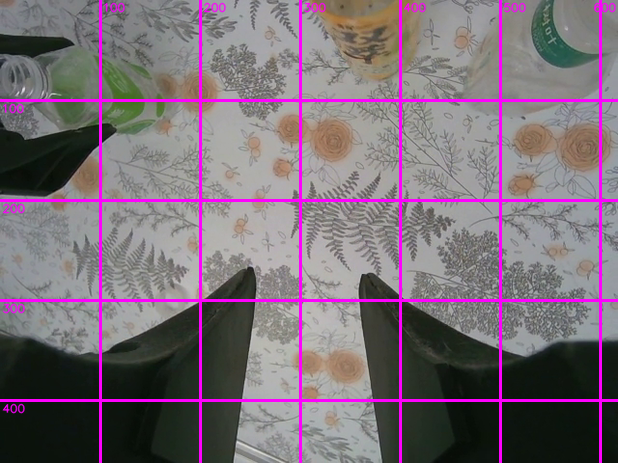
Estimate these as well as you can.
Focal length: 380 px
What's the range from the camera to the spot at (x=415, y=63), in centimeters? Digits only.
33.5
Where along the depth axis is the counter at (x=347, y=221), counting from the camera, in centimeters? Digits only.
37.7
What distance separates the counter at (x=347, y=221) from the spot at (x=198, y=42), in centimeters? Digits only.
23.3
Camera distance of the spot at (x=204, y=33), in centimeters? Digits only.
37.4
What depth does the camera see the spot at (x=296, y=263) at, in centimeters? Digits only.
39.8
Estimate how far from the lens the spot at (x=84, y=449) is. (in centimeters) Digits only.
4.4
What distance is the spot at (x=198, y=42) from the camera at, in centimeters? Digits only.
37.8
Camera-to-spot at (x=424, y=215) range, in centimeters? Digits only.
35.8
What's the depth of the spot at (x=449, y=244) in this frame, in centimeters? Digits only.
35.8
